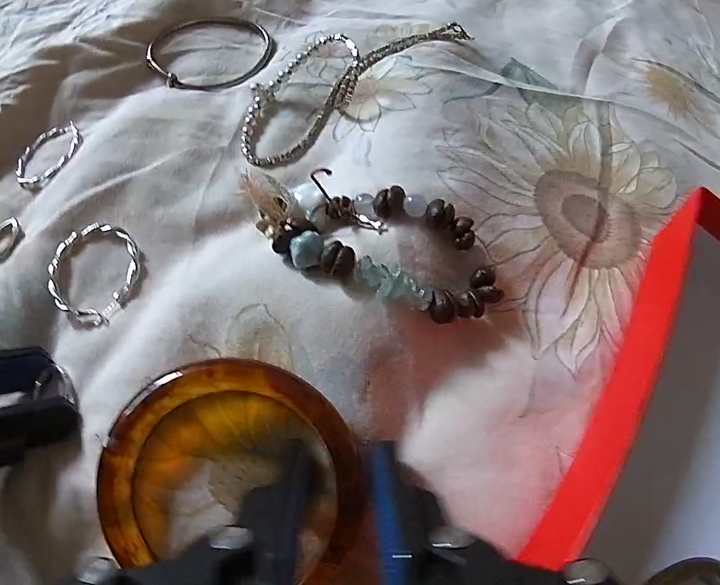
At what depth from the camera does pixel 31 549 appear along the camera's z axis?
0.091 meters

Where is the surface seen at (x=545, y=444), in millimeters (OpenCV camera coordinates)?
(58, 45, 121)

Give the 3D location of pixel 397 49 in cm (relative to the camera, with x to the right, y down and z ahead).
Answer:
(2.1, -12.9, 20.6)

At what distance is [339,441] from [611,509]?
8.8 centimetres

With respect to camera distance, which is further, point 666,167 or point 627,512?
point 666,167

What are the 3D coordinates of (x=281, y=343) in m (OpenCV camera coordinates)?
(-0.023, 0.015, 0.126)

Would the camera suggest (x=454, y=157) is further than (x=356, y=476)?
Yes

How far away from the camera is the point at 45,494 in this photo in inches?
3.97

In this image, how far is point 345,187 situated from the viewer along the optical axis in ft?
0.516

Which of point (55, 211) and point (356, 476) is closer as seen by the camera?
point (356, 476)

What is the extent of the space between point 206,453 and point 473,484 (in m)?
0.078

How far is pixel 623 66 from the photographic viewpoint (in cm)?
24.5

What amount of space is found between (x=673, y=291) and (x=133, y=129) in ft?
0.733

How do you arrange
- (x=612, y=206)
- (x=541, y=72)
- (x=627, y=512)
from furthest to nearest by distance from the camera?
(x=541, y=72) → (x=612, y=206) → (x=627, y=512)

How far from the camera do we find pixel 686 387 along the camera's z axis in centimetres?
12.7

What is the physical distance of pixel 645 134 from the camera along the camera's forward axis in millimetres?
199

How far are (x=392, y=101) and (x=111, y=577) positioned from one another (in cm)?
19.1

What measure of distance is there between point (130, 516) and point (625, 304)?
0.592 feet

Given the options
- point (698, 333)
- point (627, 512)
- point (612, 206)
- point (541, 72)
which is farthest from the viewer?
point (541, 72)

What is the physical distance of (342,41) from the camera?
21.5 centimetres

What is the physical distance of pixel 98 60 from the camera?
0.190 meters

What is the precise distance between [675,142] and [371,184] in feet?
0.656

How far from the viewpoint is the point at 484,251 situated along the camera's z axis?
14.6 cm
